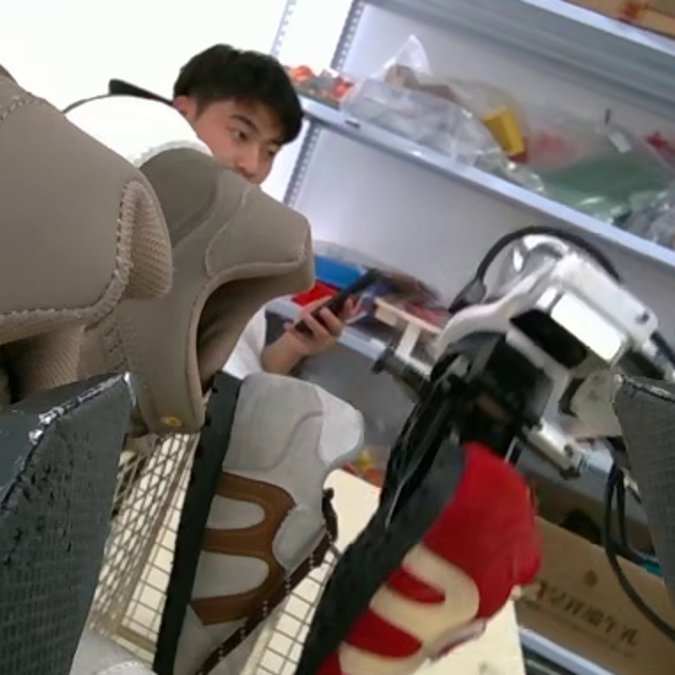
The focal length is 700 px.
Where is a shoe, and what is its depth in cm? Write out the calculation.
Pixel: (419, 585)
Edges: (342, 556), (445, 653)
Size in pixels = √((445 − 342)² + (653 − 556)²) = 141 px
True size ≈ 5.3 cm
Depth = focal length × true size ÷ size in pixels = 700 × 5.3 ÷ 141 = 26.3 cm
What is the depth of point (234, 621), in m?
0.27
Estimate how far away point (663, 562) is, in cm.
9.1
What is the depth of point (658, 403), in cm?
9.2
